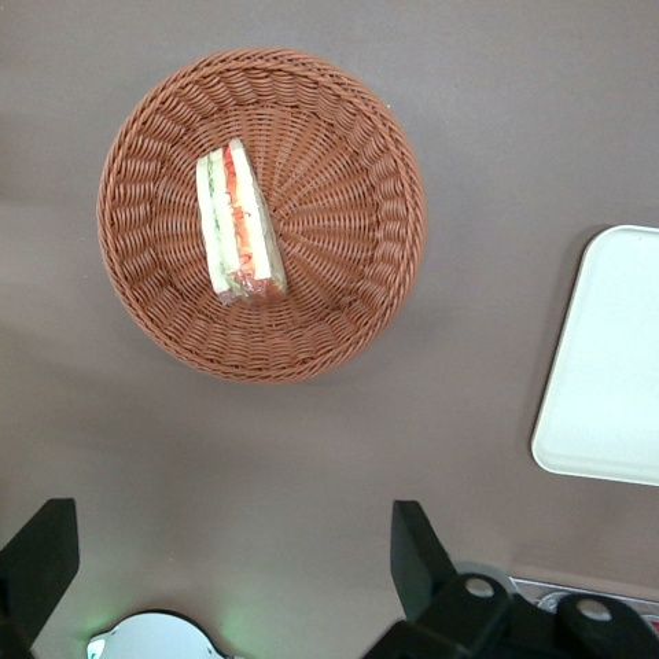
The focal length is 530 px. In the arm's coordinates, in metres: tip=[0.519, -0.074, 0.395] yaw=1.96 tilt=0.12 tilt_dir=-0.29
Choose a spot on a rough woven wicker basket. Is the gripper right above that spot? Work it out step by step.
Rough woven wicker basket: pixel (327, 147)
Where the gripper would land: (292, 291)
Gap right in the picture ≈ 0.033 m
Gap up in the picture ≈ 0.134 m
Picture right, in the arm's axes = (cos(yaw), sin(yaw)) = (cos(1.96), sin(1.96)) = (-0.379, 0.925)
Picture up, in the arm's axes = (-sin(yaw), cos(yaw)) = (-0.925, -0.379)
Move = gap right · picture right + gap up · picture up = 0.033 · (-0.379, 0.925) + 0.134 · (-0.925, -0.379) = (-0.136, -0.020) m
Goal = tip + move = (0.519, -0.074) + (-0.136, -0.020) = (0.383, -0.094) m
Length of the move = √((-0.136)² + (-0.020)²) = 0.137 m
Lined up (within 0.02 m)? 0.137 ≥ 0.02, so no
